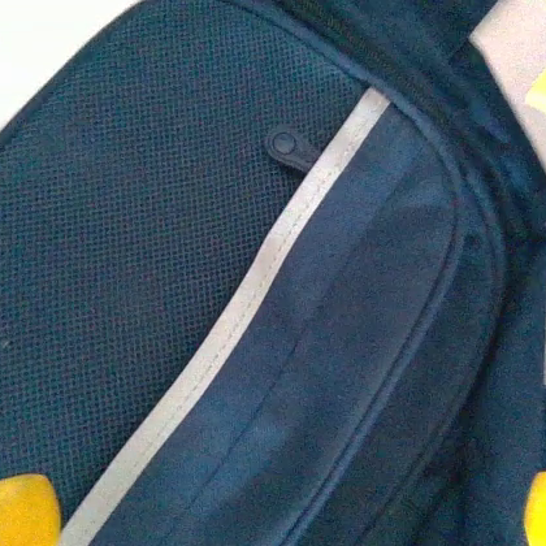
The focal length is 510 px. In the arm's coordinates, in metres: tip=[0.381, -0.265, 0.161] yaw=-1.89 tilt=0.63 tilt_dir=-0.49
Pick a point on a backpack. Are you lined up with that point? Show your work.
Backpack: at (228, 293)
Where the gripper would land if lowered vertically: (266, 452)
Error right in the picture ≈ -0.012 m
Error up in the picture ≈ 0.051 m
Picture right, in the arm's axes = (cos(yaw), sin(yaw)) = (cos(-1.89), sin(-1.89)) = (-0.314, -0.949)
Picture up, in the arm's axes = (-sin(yaw), cos(yaw)) = (0.949, -0.314)
Move = error right × picture right + error up × picture up = -0.012 × (-0.314, -0.949) + 0.051 × (0.949, -0.314) = (0.052, -0.005) m
Target = tip + move = (0.381, -0.265) + (0.052, -0.005) = (0.433, -0.270) m
Distance to move = √(0.052² + (-0.005)²) = 0.052 m
Lined up (within 0.02 m)? 0.052 ≥ 0.02, so no
